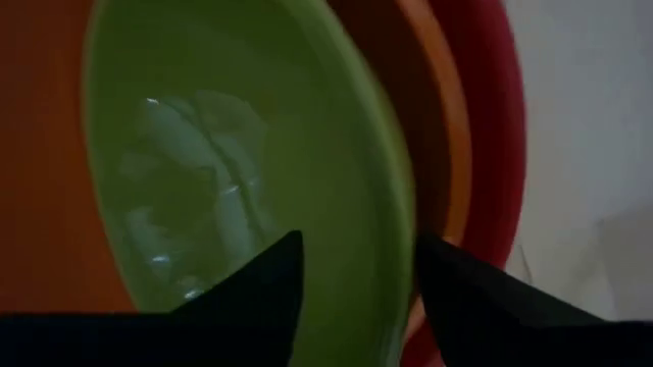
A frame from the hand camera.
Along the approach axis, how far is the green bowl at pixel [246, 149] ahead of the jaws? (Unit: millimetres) 39 mm.
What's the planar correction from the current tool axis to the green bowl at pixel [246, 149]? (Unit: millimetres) Left: 45 mm, then up: 21 mm.
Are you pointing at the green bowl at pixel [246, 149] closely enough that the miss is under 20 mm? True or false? False.
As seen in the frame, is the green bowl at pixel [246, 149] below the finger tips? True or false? False.
